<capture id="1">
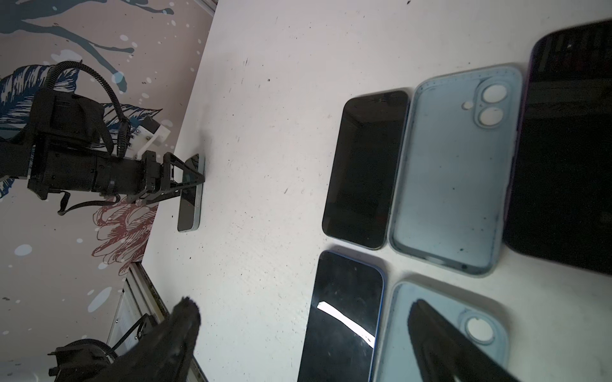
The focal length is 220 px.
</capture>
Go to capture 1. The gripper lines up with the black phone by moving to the right.
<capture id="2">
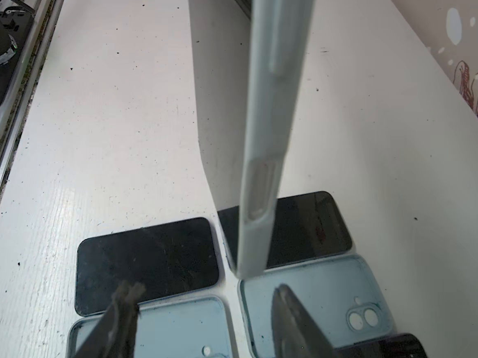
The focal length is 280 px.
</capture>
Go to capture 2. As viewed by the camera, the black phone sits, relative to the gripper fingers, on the left.
